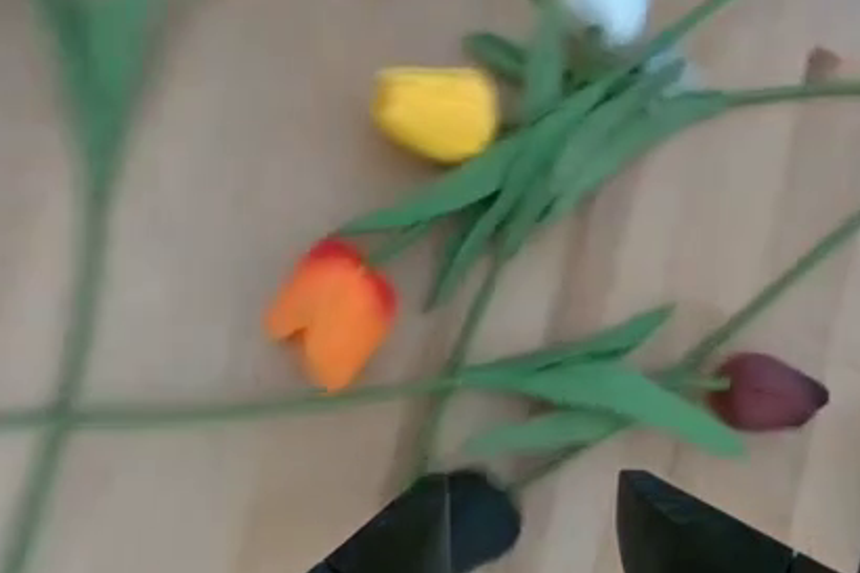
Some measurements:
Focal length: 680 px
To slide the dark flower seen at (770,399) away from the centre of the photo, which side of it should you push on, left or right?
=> left
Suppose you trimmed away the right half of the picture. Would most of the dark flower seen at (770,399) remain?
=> no
